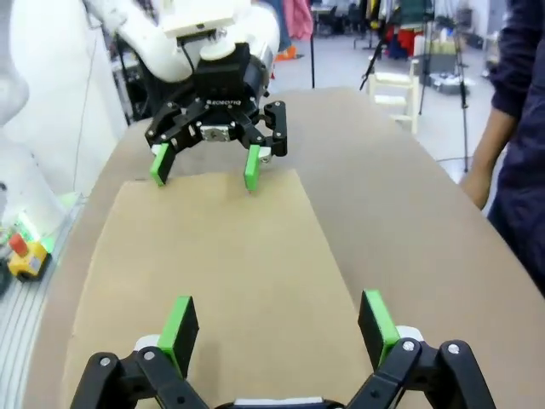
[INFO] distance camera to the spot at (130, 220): 254 mm
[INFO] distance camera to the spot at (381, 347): 99 mm
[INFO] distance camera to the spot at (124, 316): 180 mm
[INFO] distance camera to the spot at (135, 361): 90 mm
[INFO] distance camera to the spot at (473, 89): 2991 mm
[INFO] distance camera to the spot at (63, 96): 1223 mm
